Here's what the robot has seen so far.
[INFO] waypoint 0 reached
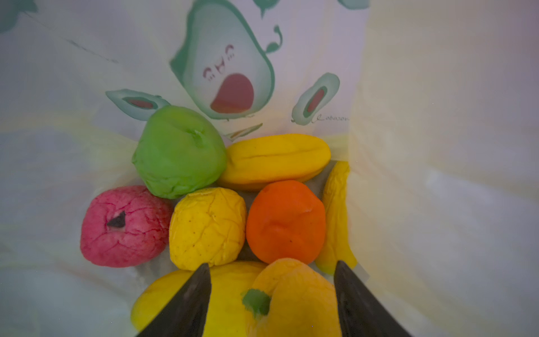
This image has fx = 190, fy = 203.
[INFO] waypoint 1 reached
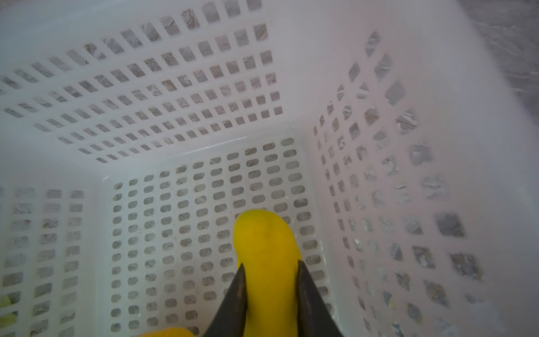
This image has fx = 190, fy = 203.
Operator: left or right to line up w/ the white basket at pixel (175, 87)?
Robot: Left, judging by the image.
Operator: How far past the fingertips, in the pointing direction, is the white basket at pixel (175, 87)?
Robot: The white basket at pixel (175, 87) is 6.2 cm ahead.
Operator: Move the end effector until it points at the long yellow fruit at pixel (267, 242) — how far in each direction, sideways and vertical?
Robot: 0.1 cm left and 2.2 cm up.
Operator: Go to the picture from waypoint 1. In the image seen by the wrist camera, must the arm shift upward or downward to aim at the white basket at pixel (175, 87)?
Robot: Move the hand up.
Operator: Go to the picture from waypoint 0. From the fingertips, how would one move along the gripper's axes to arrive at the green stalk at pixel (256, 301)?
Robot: Move 0.7 cm left, 2.4 cm down and 0.0 cm forward.
